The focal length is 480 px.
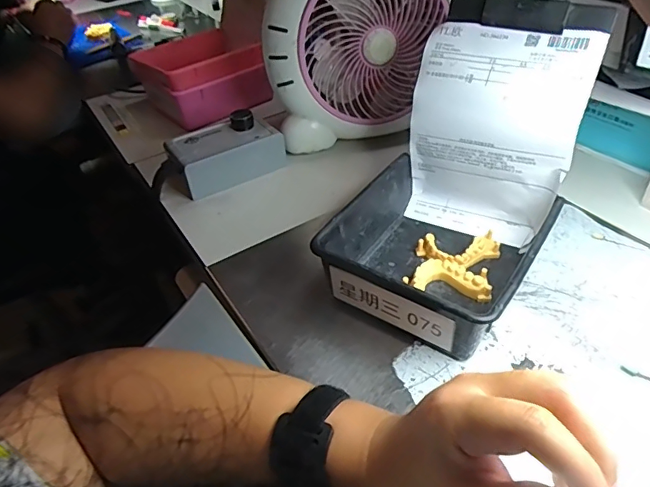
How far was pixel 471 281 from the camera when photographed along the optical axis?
0.432 metres

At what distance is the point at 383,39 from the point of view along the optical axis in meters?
0.568

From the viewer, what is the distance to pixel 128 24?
1.236m

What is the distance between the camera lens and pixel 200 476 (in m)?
0.280

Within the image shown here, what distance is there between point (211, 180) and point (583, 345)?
0.434 m

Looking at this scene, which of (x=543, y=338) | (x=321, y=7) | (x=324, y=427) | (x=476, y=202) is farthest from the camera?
(x=321, y=7)

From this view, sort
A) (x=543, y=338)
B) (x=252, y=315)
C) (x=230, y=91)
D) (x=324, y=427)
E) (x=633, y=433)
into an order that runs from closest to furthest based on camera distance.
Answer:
(x=324, y=427) → (x=633, y=433) → (x=543, y=338) → (x=252, y=315) → (x=230, y=91)

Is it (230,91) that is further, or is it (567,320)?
(230,91)

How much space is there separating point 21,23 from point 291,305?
37.85 inches

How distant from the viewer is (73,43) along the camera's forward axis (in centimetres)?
100.7

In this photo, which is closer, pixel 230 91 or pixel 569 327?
pixel 569 327

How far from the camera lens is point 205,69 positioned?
691 mm

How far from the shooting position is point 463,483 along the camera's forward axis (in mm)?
229

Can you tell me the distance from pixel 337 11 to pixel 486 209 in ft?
0.958

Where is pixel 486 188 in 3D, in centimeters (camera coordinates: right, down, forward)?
(16.2, -5.5, 48.4)

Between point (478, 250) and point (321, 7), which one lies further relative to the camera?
point (321, 7)

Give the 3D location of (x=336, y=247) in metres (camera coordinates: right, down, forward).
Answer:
(0.010, 0.003, 0.431)

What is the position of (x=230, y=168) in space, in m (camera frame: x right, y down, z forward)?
(-0.118, -0.093, 0.601)

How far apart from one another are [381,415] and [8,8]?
109.4 cm

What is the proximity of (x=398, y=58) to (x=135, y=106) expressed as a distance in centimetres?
46.6

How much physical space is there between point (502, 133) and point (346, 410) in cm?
28.4

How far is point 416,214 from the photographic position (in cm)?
53.1

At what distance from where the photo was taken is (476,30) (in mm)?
443
